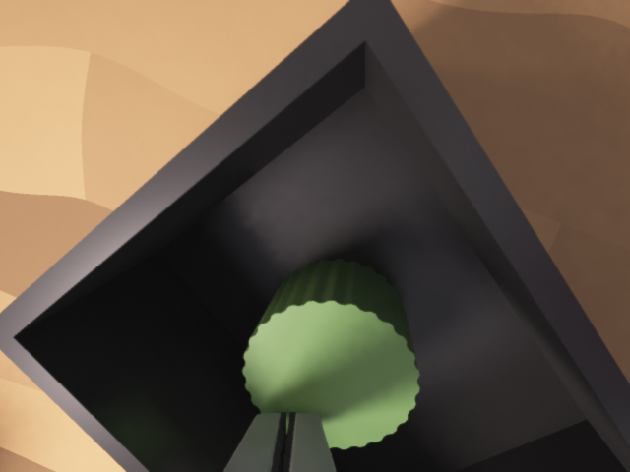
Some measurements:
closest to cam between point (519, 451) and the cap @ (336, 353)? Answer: the cap @ (336, 353)
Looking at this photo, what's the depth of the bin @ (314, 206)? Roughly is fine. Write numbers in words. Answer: eleven centimetres
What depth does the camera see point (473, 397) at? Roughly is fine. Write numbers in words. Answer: thirteen centimetres
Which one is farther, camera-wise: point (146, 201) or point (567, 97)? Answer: point (567, 97)
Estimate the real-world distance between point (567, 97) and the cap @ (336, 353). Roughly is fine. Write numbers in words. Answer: ten centimetres
